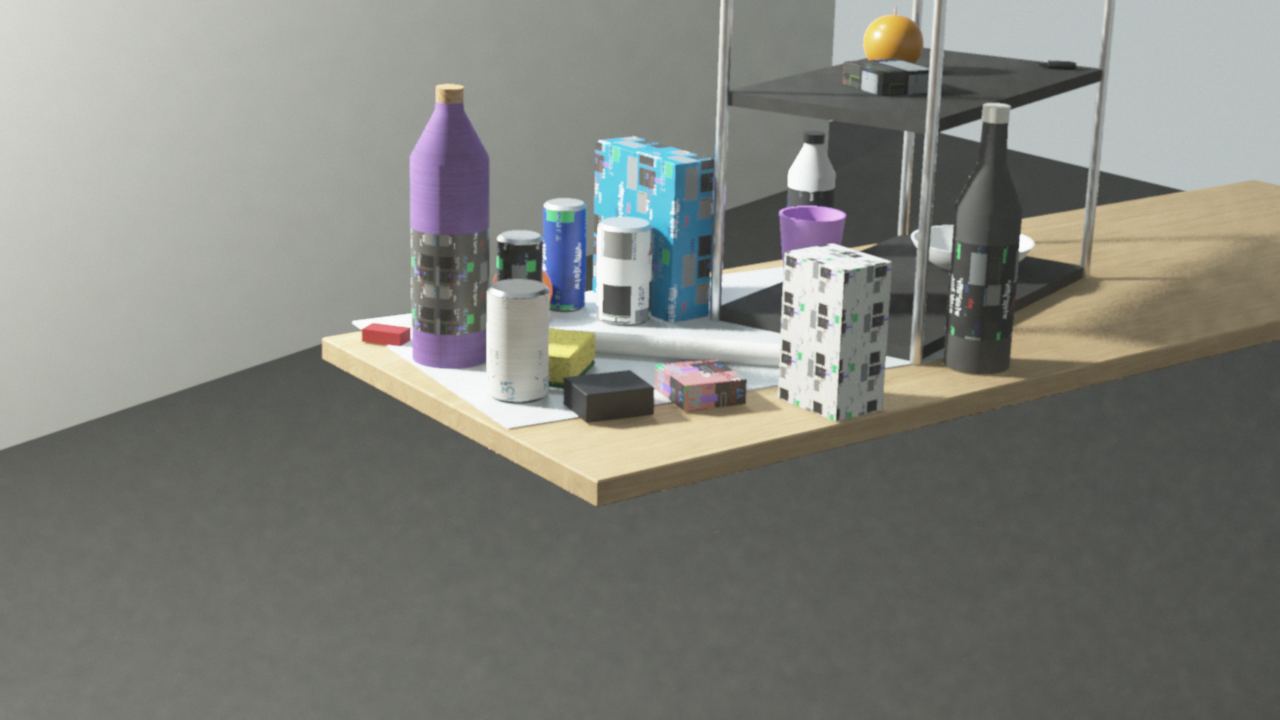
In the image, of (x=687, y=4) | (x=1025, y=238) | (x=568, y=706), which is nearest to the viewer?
(x=1025, y=238)

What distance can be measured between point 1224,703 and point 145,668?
73.45 inches

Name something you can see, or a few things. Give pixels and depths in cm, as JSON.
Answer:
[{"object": "plug", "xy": [1058, 65], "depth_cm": 259.1}]

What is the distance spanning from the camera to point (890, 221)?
22.383 ft

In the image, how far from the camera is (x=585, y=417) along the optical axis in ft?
6.813

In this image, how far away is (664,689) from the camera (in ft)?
11.278

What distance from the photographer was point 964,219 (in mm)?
2234

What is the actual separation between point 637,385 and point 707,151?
4.711 m

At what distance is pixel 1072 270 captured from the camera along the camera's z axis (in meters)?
2.667

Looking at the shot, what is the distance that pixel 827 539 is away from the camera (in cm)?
410.0

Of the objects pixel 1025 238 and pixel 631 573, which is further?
pixel 631 573

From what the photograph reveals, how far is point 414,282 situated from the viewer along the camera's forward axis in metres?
2.234

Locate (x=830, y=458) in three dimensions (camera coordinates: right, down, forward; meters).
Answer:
(0.435, 0.225, 4.561)

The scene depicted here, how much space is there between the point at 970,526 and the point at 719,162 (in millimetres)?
1981

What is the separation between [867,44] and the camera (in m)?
2.532

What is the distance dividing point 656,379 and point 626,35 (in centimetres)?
417.0

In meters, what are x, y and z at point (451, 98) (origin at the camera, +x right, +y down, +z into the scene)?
(-0.206, -0.285, 2.179)
